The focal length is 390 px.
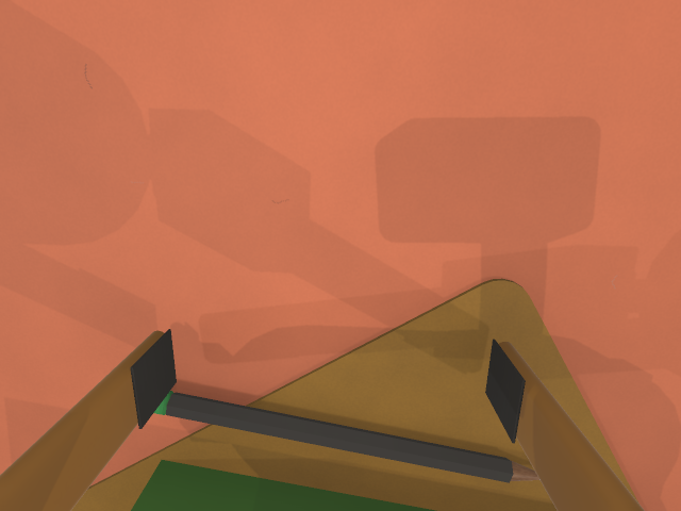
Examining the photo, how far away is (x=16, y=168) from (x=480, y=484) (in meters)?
0.181

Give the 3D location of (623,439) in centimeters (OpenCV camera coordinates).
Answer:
(9.5, 6.2, 13.2)

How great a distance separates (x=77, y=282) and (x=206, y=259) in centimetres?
4.4

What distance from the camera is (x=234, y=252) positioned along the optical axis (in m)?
0.118

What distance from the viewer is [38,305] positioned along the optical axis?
5.00 inches

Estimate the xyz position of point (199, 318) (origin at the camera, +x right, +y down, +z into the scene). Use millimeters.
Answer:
(-45, 20, 126)

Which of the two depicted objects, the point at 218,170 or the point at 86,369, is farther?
the point at 86,369

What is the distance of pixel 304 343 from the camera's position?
126 mm

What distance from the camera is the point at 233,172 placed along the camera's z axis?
11.0 centimetres

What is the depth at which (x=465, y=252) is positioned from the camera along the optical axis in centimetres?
11.4

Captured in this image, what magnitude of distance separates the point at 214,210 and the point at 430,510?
131mm

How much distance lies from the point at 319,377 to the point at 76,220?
8.9 cm

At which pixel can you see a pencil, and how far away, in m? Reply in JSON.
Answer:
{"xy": [344, 438], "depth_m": 0.128}

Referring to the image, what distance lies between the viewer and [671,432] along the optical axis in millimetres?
130

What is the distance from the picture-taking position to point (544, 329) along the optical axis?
0.390ft

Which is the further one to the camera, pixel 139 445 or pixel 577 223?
pixel 139 445

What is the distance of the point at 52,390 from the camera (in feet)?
0.451
